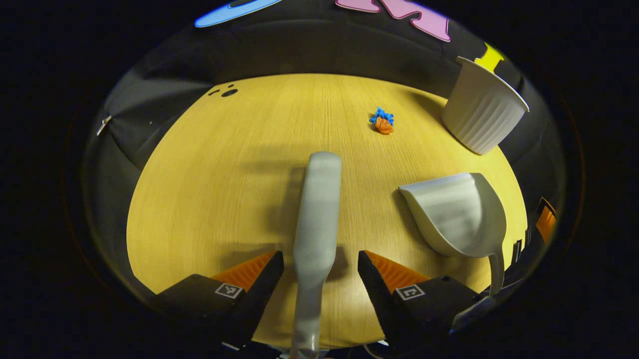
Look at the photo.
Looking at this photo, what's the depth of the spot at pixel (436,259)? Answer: 0.150 meters
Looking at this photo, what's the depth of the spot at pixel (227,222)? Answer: 0.177 meters
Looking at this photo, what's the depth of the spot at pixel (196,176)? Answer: 0.210 meters
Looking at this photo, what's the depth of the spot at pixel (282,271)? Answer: 0.136 meters
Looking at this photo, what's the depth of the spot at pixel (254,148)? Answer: 0.239 meters
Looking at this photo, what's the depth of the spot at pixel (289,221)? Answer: 0.182 meters
